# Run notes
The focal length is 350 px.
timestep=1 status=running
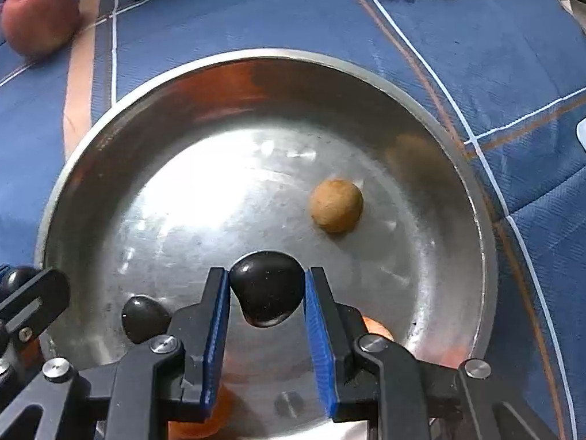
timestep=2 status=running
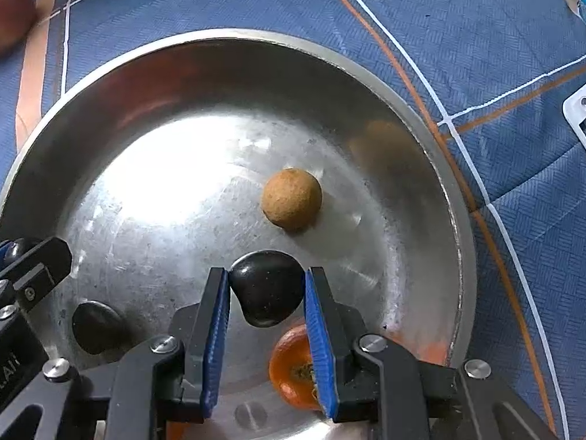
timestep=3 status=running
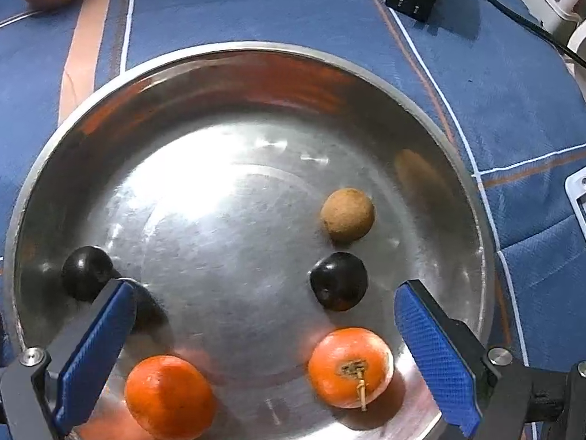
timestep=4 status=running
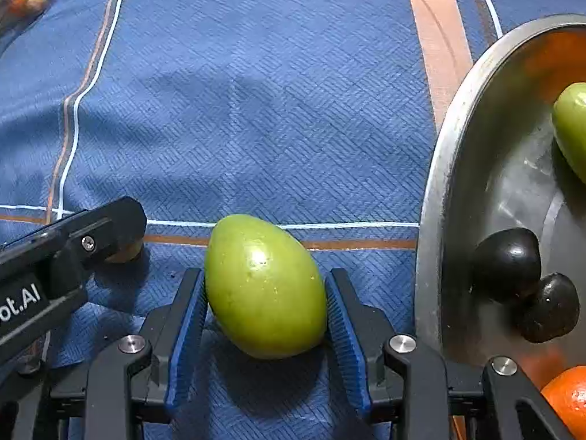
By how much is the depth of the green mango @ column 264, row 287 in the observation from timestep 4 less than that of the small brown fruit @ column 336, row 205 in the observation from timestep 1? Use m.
0.056 m
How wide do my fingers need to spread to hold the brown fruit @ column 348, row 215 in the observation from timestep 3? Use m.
approx. 0.026 m
